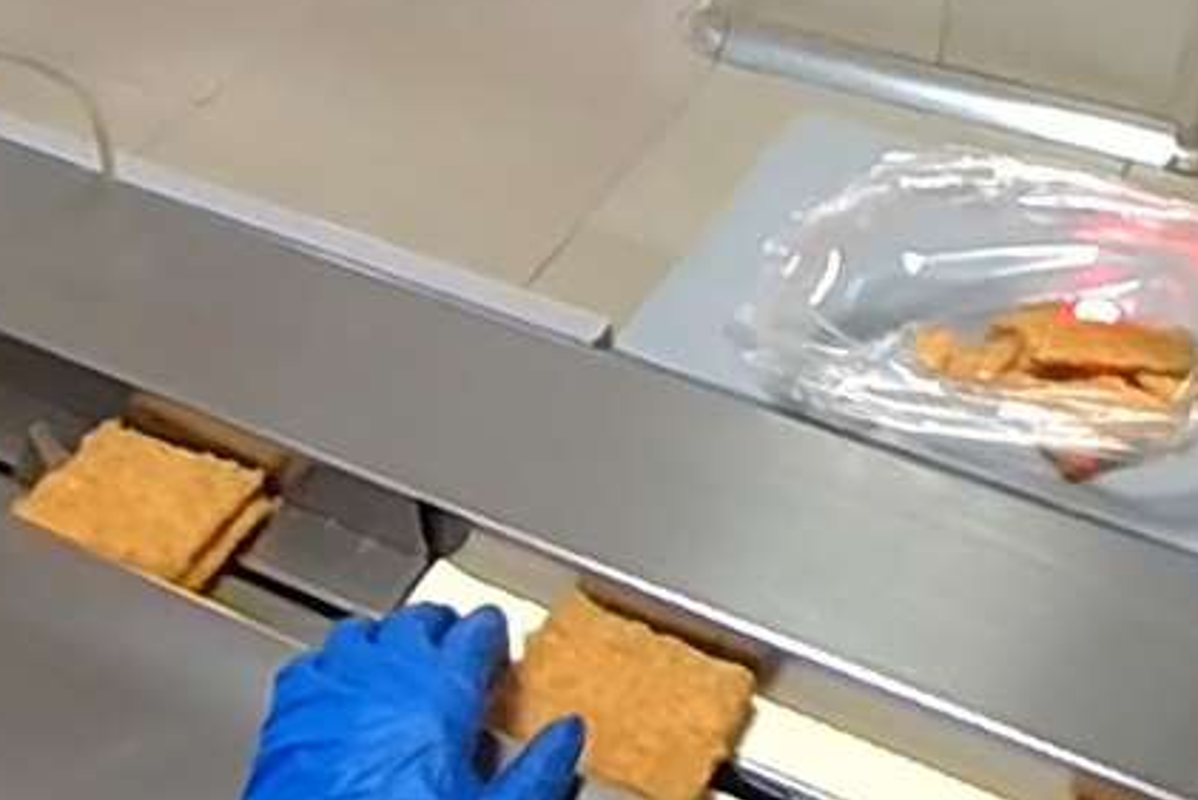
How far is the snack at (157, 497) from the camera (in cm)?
75.7
